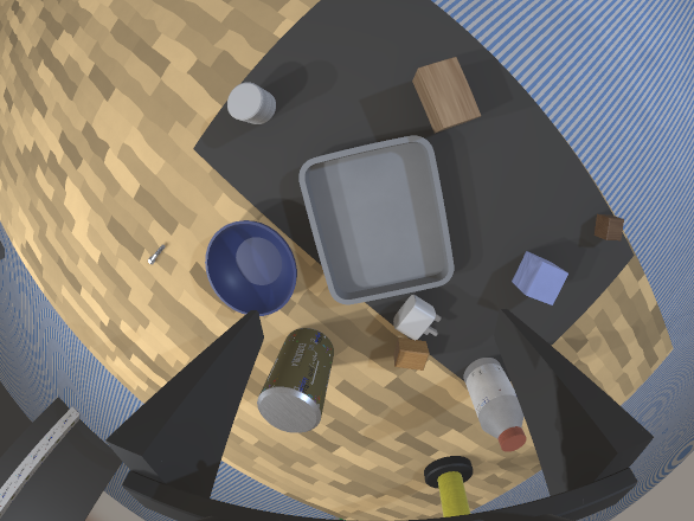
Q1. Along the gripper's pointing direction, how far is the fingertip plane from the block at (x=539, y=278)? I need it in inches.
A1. Estimated 6.8in.

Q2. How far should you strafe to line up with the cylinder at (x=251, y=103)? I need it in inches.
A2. Best guess: 4.8in left.

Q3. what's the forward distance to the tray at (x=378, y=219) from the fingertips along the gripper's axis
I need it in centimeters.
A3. Looks like 21.6cm.

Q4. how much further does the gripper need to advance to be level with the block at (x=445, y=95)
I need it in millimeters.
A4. Approximately 180mm.

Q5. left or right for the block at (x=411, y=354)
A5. Right, as far as I can tell.

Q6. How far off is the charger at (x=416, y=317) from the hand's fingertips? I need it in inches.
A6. That's about 8.4in.

